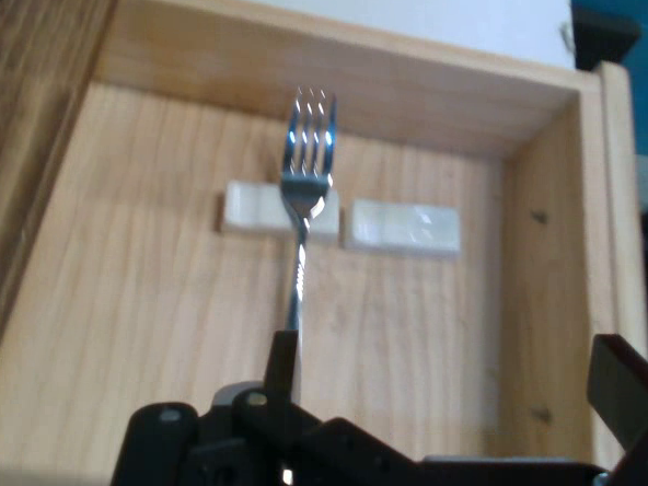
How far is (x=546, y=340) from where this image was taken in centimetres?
39.3

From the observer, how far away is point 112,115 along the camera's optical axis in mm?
452

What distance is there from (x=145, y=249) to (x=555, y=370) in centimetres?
25.5

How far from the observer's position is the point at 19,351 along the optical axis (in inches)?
14.88

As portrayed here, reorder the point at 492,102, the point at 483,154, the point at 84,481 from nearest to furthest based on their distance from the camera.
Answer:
the point at 84,481 < the point at 492,102 < the point at 483,154

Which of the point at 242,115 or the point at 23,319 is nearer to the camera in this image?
the point at 23,319

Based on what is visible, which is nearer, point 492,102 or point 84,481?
point 84,481

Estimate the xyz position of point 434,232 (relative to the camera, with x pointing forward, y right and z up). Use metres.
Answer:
(0.442, 0.073, 0.007)

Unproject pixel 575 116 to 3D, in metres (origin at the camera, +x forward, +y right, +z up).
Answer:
(0.418, 0.157, 0.079)

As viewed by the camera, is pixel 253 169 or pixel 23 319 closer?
pixel 23 319

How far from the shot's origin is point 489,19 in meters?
0.56

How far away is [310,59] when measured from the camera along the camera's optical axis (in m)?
0.42

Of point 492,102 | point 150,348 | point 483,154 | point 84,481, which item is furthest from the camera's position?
point 483,154

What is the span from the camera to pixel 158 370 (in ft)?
1.27

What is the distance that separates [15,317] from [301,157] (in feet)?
0.65

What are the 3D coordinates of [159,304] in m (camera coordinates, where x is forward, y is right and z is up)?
(0.403, -0.100, -0.038)

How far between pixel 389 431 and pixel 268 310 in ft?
0.34

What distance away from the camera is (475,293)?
44.7cm

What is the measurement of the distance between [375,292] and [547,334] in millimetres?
108

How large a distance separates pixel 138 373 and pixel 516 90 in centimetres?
29.0

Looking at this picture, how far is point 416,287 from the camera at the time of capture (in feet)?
1.45

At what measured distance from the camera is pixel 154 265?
41.3 cm

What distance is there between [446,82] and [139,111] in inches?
8.17
